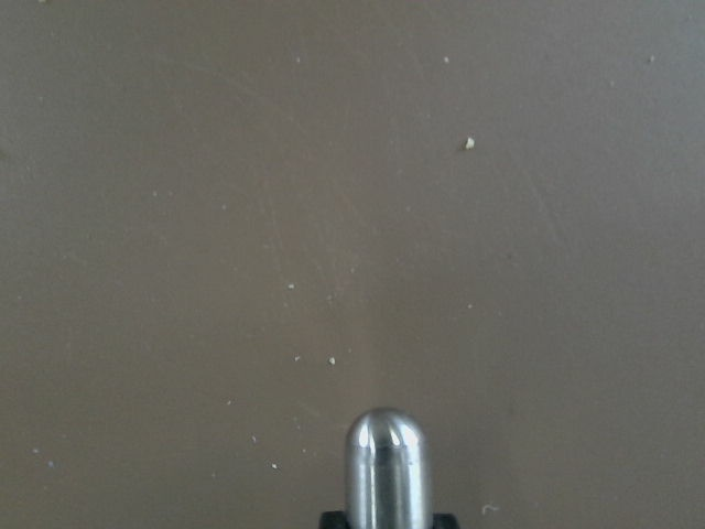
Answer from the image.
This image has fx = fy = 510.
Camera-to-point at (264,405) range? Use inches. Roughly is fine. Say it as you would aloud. seven inches
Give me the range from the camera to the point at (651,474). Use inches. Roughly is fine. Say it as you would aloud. seven inches
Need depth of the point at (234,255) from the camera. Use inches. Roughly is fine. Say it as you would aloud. seven inches
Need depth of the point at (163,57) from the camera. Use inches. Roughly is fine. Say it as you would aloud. seven inches
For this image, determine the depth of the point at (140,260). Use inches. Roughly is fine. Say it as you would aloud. seven inches
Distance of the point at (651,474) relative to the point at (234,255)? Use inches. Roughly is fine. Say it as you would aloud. six inches
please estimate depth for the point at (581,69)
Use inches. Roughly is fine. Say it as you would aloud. seven inches
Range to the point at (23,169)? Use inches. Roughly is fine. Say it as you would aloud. seven inches
